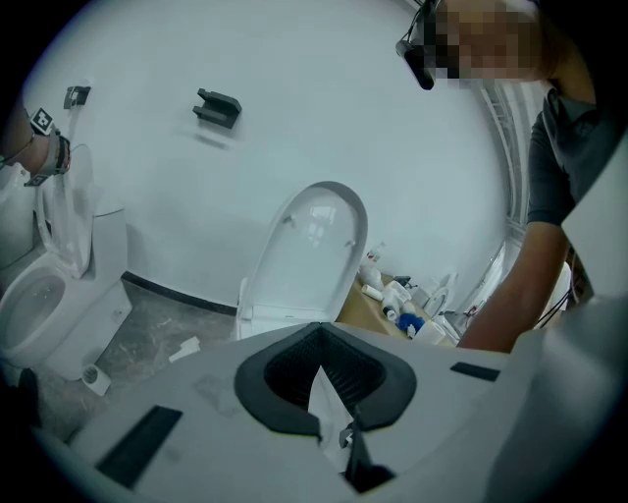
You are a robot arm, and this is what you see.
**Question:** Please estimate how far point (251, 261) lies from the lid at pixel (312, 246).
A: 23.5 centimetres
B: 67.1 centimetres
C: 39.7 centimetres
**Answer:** C

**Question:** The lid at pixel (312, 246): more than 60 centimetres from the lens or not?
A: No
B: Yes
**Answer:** A

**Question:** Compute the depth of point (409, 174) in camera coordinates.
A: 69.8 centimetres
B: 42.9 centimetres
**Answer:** A

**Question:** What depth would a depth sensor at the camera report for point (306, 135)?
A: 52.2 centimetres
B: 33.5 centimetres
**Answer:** A

